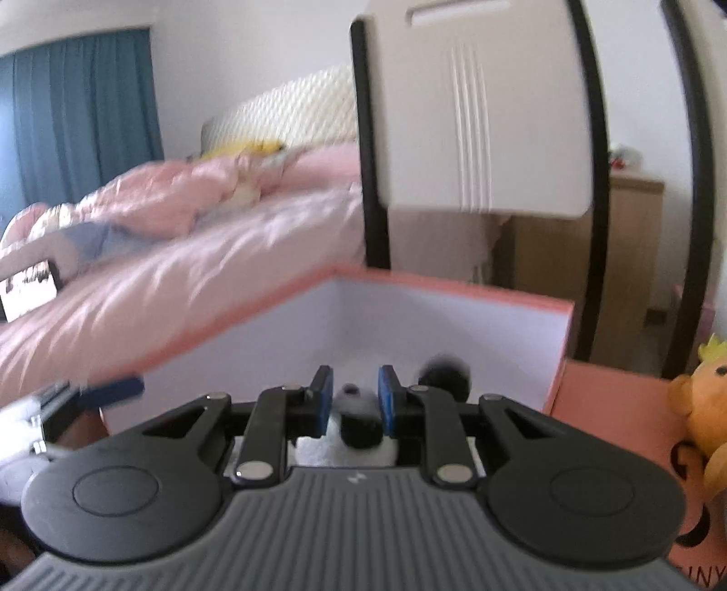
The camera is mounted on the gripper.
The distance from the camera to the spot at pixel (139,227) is 63 cm.
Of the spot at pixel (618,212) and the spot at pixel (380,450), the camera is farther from the spot at pixel (618,212).
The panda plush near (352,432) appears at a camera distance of 12 cm.
